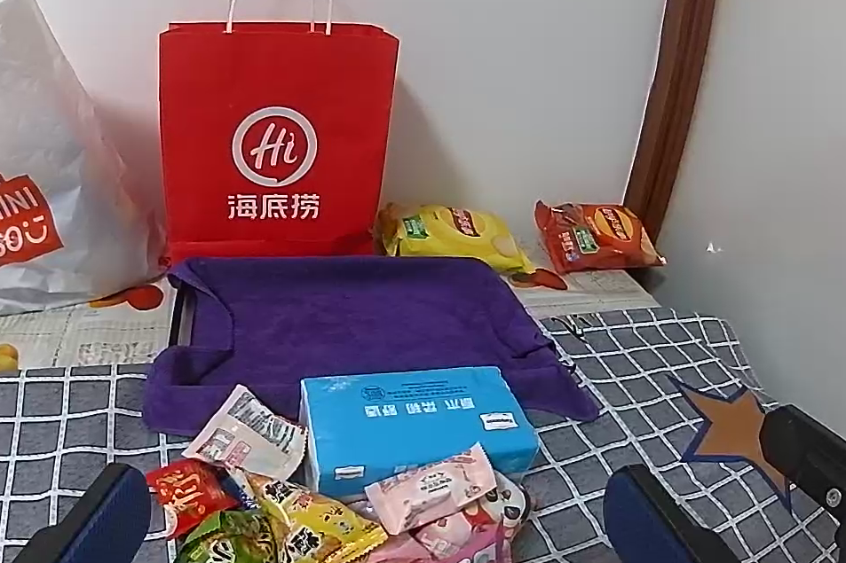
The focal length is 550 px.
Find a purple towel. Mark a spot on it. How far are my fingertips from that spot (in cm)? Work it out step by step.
Where the fingertips would meet: at (377, 454), depth ~ 13.1 cm
Purple towel: at (272, 323), depth ~ 52.6 cm
Ahead = object depth - fingertip depth = 52.6 - 13.1 = 39.5 cm
Right of the fingertips ~ -10.3 cm
Down from the fingertips ~ -2.5 cm
Total distance = sqrt(ahead**2 + right**2 + down**2) = sqrt(39.5**2 + (-10.3)**2 + (-2.5)**2) = 40.9 cm
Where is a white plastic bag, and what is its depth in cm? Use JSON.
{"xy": [11, 178], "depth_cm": 40.7}
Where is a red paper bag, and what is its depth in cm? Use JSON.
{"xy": [277, 114], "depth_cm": 49.7}
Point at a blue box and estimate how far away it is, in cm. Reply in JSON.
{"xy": [375, 426], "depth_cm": 35.5}
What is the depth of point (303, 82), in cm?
48.3
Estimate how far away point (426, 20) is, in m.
0.604
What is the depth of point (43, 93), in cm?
37.7
